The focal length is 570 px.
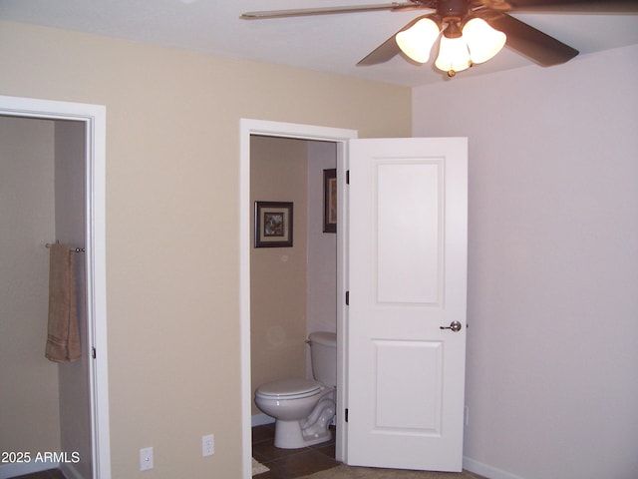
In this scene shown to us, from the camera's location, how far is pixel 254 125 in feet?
10.1

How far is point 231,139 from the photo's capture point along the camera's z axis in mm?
3031

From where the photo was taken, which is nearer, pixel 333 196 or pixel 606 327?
pixel 606 327

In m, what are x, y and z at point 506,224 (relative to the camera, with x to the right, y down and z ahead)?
(1.08, -0.09, 3.29)

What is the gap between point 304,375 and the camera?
179 inches

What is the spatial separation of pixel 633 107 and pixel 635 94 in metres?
0.06

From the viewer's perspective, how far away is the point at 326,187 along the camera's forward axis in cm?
435

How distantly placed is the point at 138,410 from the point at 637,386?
2417 mm

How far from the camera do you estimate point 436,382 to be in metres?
3.36

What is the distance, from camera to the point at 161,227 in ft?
9.30

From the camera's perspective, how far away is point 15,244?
3529 millimetres

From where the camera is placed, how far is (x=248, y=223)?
3.09 meters

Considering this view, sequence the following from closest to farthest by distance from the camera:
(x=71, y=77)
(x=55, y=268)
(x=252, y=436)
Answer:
(x=71, y=77), (x=55, y=268), (x=252, y=436)

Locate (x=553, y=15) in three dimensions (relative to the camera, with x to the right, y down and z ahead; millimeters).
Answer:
(959, -915, 2342)

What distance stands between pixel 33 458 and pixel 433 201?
115 inches

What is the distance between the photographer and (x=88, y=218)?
8.75 ft

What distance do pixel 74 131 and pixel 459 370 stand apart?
2.57 m

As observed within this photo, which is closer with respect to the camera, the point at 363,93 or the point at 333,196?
the point at 363,93

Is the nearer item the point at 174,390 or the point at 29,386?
the point at 174,390

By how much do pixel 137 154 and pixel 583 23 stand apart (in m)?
2.08

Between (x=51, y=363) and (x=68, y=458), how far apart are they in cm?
59

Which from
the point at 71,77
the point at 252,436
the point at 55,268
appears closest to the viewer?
the point at 71,77

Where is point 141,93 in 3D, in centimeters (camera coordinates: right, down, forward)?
(-85, -70, 275)
